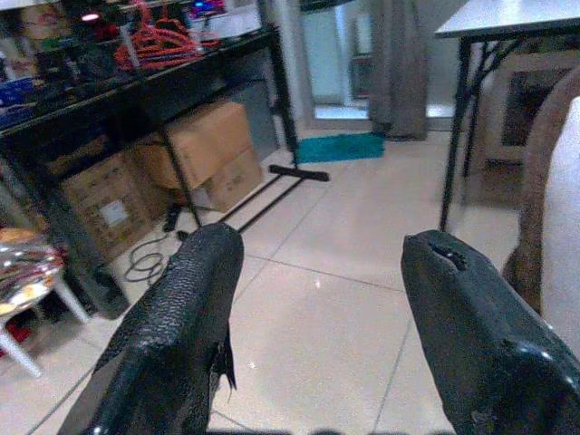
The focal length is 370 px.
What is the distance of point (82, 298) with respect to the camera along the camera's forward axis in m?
1.219

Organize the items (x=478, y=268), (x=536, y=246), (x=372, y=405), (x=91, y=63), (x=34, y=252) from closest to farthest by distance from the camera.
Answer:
(x=478, y=268), (x=536, y=246), (x=372, y=405), (x=34, y=252), (x=91, y=63)

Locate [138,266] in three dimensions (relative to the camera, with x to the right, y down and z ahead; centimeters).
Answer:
(-60.9, 19.3, 142.4)

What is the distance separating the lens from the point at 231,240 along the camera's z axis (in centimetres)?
9.2

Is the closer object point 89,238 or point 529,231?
point 529,231

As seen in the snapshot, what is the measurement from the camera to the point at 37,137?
962mm

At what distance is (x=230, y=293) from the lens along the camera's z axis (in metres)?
0.088

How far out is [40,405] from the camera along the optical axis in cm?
100.5

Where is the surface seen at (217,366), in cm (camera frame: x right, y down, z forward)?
(-1.6, 3.0, 7.4)

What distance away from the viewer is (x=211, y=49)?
56.25 inches

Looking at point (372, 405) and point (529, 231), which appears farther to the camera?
point (372, 405)

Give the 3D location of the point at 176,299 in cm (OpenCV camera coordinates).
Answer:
(-2.1, 1.4, 6.4)

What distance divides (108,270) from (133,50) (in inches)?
27.06

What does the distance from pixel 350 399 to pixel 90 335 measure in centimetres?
84.6

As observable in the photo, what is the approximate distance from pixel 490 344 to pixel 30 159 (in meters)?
1.172

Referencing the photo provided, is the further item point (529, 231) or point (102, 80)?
point (102, 80)

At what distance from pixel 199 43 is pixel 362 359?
4.242 feet

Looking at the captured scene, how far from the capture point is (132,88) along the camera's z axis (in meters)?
1.151

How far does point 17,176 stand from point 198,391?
1.135 m

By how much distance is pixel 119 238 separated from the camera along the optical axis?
1.492 meters

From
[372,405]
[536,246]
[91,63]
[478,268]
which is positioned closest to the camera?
[478,268]

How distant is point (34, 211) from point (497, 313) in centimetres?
122.3

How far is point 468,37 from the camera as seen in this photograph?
0.857m
